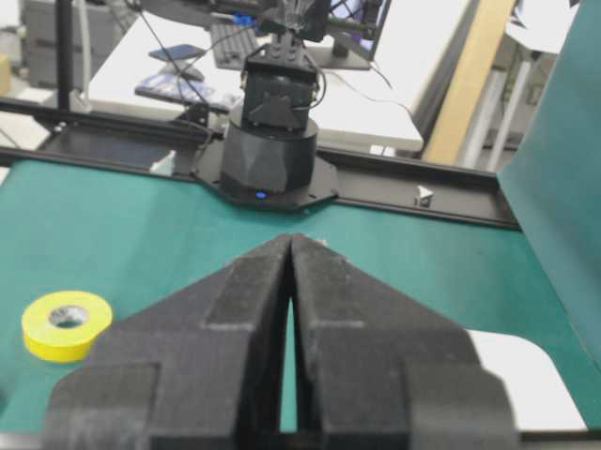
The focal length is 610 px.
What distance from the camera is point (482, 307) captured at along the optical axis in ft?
2.204

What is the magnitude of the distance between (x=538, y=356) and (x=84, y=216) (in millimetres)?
499

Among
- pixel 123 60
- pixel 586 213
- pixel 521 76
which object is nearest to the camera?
pixel 586 213

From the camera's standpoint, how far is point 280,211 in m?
0.766

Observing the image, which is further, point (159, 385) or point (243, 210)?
point (243, 210)

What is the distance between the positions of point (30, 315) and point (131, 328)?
1.556 feet

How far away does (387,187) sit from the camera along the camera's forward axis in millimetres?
884

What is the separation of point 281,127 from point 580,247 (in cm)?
37.8

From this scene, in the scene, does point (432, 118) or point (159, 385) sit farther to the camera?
point (432, 118)

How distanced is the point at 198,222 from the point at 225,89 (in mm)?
548

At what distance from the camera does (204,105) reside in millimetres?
1055

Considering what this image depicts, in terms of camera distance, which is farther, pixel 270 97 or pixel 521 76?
pixel 521 76

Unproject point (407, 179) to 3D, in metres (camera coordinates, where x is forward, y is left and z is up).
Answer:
(0.920, -0.164, 0.083)

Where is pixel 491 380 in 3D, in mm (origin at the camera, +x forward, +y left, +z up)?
(77, -24, -18)

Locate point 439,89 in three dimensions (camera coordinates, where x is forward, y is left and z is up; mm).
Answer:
(2526, -583, 601)

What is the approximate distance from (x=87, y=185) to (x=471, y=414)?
0.744 m

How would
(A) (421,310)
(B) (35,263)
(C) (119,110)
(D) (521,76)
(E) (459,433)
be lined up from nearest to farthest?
(E) (459,433) < (A) (421,310) < (B) (35,263) < (C) (119,110) < (D) (521,76)

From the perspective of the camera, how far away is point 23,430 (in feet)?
1.433

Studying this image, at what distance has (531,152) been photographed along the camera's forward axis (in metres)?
0.840

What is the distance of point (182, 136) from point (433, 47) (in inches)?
71.20

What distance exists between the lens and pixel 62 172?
77.2 cm

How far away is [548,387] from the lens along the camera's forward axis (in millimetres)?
528

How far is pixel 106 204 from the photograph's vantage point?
724 millimetres
